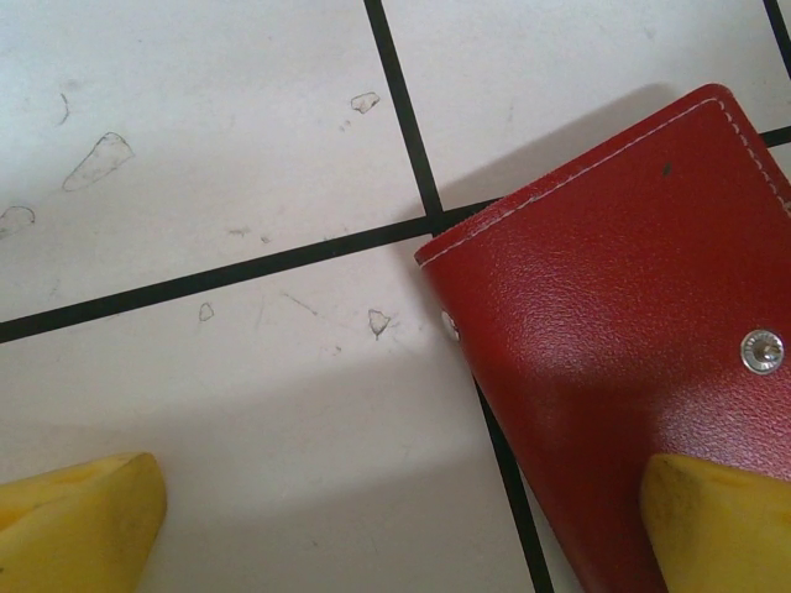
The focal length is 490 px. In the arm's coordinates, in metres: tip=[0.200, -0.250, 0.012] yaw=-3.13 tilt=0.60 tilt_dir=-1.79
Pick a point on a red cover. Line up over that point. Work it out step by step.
Red cover: at (602, 293)
Where the gripper would land: (395, 469)
Gap right in the image ≈ 0.038 m
Gap up in the image ≈ 0.036 m
Image right, in the arm's axes = (cos(yaw), sin(yaw)) = (cos(-3.13), sin(-3.13)) = (-1.000, -0.012)
Image up, in the arm's axes = (-sin(yaw), cos(yaw)) = (0.012, -1.000)
Move = gap right × image right + gap up × image up = 0.038 × (-1.000, -0.012) + 0.036 × (0.012, -1.000) = (-0.038, -0.036) m
Target = tip + move = (0.200, -0.250) + (-0.038, -0.036) = (0.162, -0.286) m
Distance to move = √((-0.038)² + (-0.036)²) = 0.052 m
Lined up before moving (within 0.02 m)? 0.052 ≥ 0.02, so no
